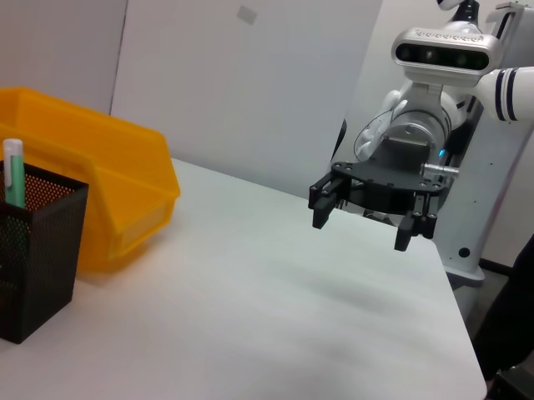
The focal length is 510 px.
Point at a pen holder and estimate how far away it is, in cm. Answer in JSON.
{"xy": [33, 251], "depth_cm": 35.5}
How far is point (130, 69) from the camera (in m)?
0.878
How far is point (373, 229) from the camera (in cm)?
81.0
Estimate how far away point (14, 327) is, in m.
0.372
